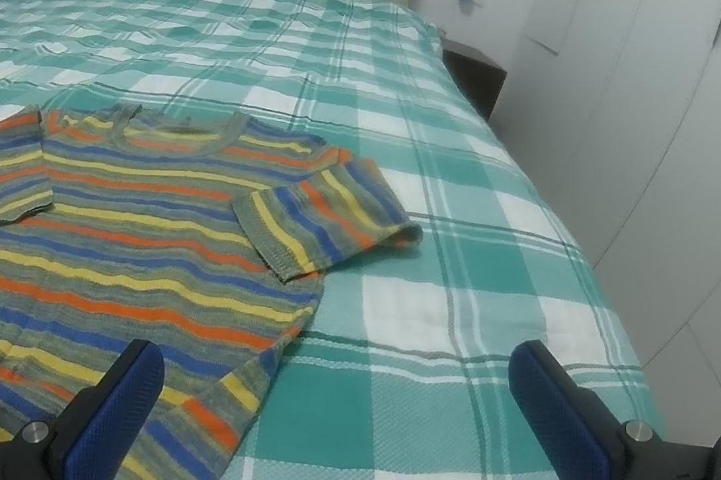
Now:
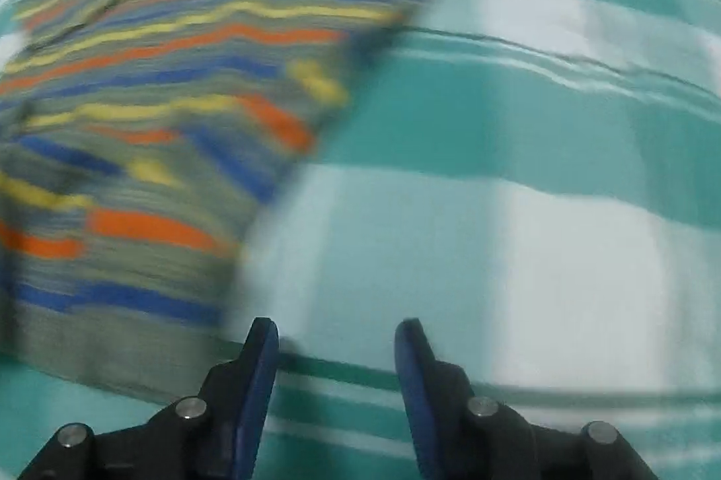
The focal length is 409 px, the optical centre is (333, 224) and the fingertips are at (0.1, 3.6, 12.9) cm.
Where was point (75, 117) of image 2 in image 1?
[23, 355]
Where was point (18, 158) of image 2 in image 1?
out of view
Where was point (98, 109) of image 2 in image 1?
[44, 356]
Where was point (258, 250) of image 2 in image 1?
out of view
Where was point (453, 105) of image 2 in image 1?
[338, 409]
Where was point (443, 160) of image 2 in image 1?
[331, 455]
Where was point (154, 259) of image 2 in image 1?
out of view
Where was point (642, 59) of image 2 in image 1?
[482, 344]
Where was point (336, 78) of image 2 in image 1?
[256, 390]
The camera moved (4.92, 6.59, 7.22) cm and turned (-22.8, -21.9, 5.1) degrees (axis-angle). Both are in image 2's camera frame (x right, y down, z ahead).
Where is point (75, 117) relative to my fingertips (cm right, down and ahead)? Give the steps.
Match in image 1: (23, 355)
Lens distortion: too large to triangulate
Estimated depth: about 20.4 cm
Right of the camera: about -15.6 cm
Down from the camera: about -6.5 cm
Offset = (right, down, depth) - fingertips = (-15.6, -6.5, 20.4) - (0.1, 3.6, 12.9) = (-15.7, -10.1, 7.5) cm
Is that point where the fingertips would close? no
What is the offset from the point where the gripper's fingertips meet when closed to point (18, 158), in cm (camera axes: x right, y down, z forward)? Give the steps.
Match in image 1: out of view, so can't triangulate
Estimated depth: about 16.1 cm
Right of the camera: about -16.1 cm
Down from the camera: about -3.4 cm
Offset = (right, down, depth) - fingertips = (-16.1, -3.4, 16.1) - (0.1, 3.6, 12.9) = (-16.2, -7.0, 3.2) cm
Is that point where the fingertips would close? no
